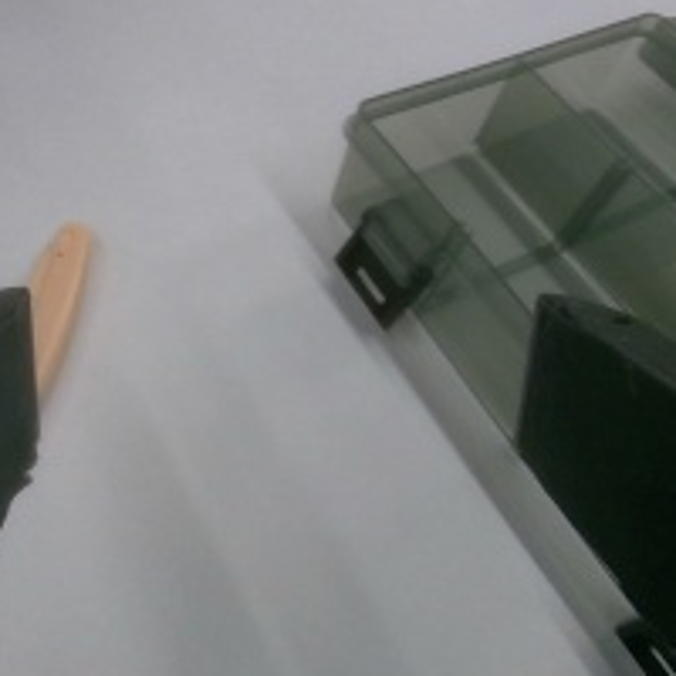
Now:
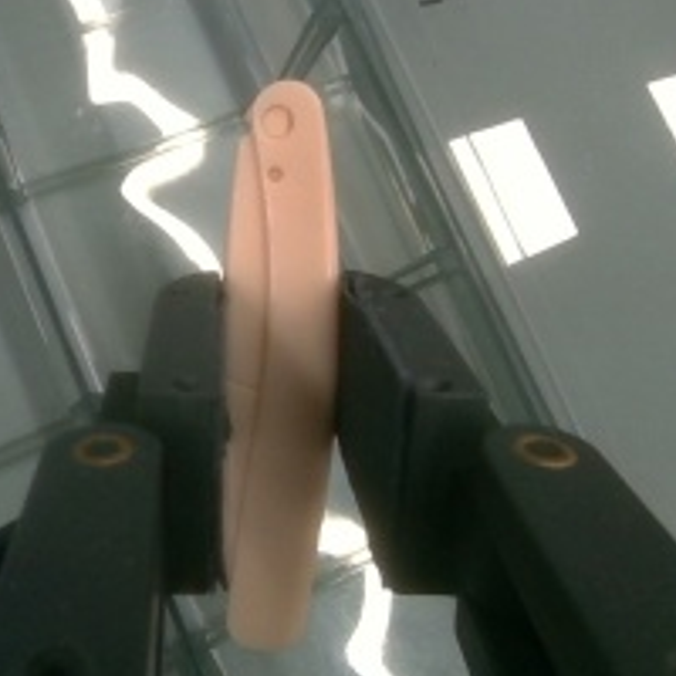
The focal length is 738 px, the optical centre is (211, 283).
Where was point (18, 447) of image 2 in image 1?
hidden
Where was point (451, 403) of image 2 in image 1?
on the gripper
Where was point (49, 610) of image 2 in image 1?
on the gripper
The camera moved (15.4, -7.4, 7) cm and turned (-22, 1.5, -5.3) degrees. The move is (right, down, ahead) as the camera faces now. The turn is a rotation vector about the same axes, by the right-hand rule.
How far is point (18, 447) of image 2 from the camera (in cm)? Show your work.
In image 1: hidden, so can't triangulate
Depth ≈ 14.3 cm
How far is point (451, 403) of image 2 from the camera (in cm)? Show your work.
In image 1: it moves with the camera, so can't triangulate
Depth ≈ 6.9 cm
